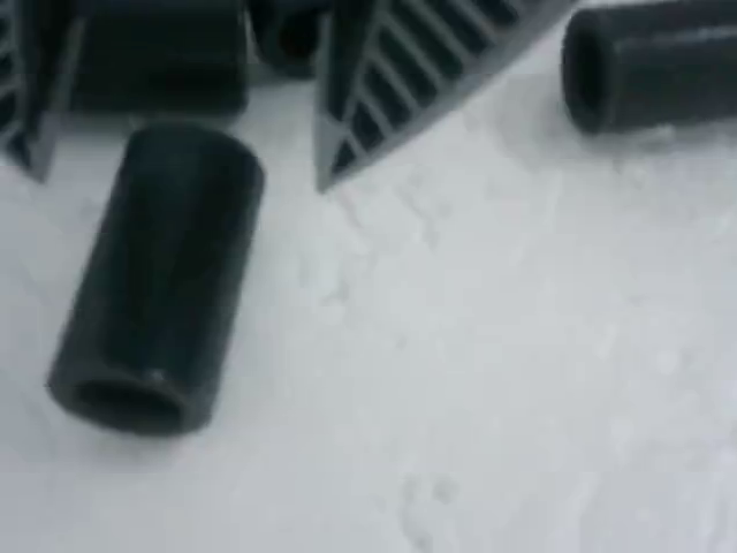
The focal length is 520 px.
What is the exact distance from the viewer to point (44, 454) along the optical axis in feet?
0.602

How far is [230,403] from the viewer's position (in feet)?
0.569

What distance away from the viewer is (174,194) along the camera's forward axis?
0.426ft

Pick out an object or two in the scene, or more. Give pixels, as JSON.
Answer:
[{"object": "black sleeve", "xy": [156, 282]}]

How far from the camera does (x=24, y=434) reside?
0.595ft
